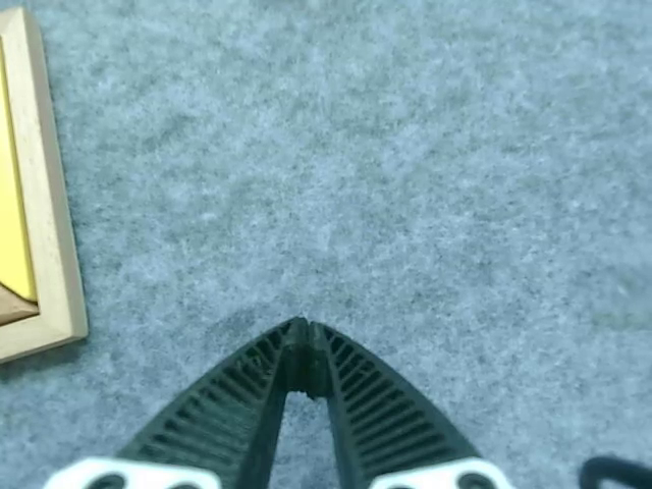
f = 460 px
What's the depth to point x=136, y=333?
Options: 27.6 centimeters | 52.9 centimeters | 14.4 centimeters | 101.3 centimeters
14.4 centimeters
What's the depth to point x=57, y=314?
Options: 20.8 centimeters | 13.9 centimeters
13.9 centimeters
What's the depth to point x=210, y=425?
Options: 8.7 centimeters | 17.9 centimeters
8.7 centimeters
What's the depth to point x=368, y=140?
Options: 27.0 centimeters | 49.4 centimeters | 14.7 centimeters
14.7 centimeters
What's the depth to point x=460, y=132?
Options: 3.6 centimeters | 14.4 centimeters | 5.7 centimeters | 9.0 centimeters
14.4 centimeters
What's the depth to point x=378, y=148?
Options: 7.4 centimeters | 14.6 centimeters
14.6 centimeters
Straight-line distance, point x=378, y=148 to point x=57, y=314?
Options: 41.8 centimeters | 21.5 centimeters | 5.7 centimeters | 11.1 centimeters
11.1 centimeters
